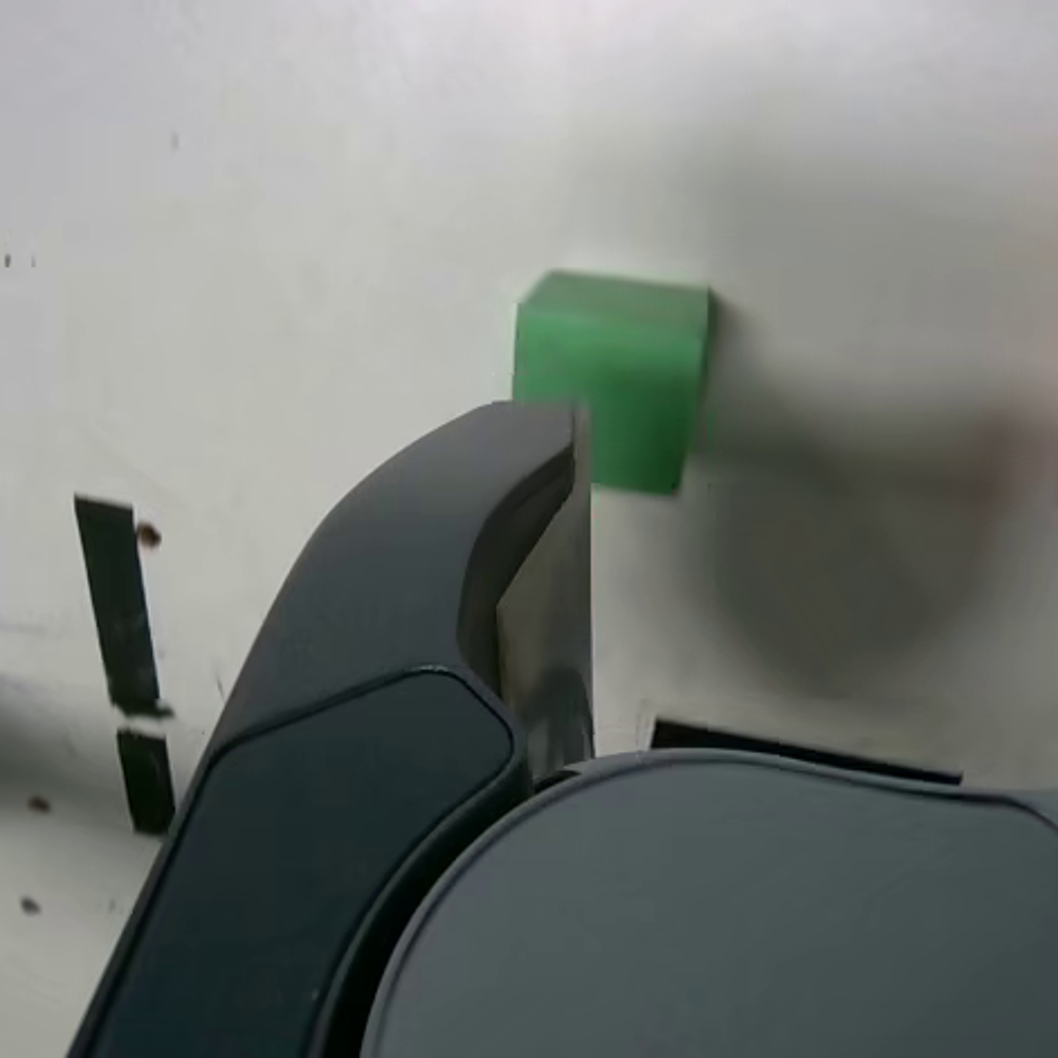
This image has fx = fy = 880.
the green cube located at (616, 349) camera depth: 18.1 centimetres
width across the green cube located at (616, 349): 3.9 centimetres
